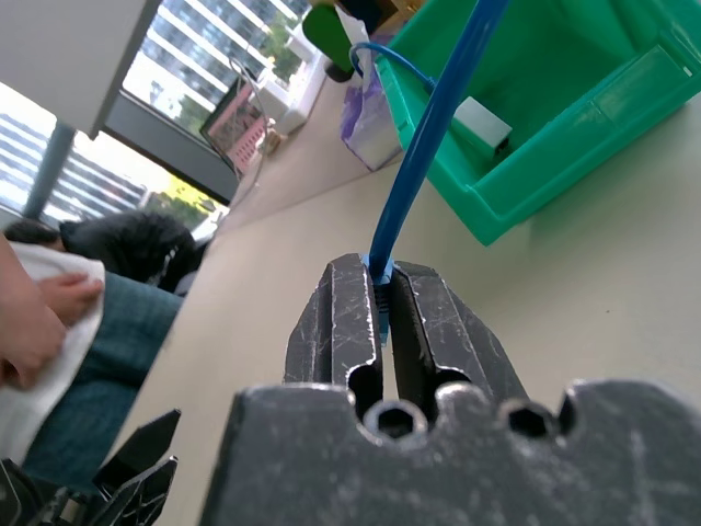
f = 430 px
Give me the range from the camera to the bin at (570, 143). 19.3 cm.
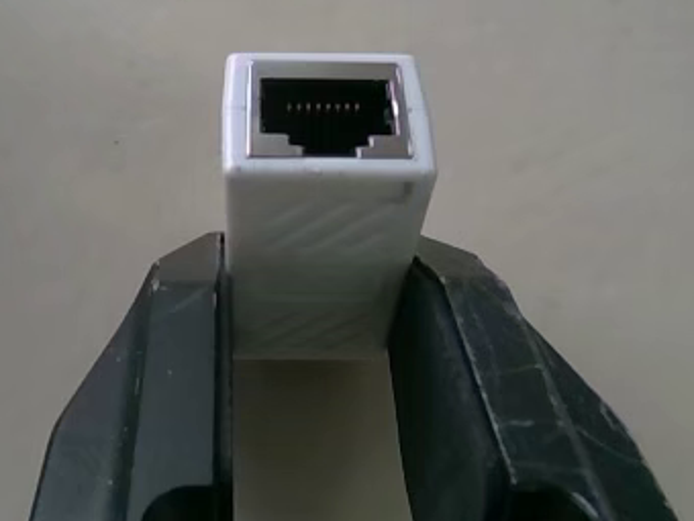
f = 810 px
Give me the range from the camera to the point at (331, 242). 8.3 cm.
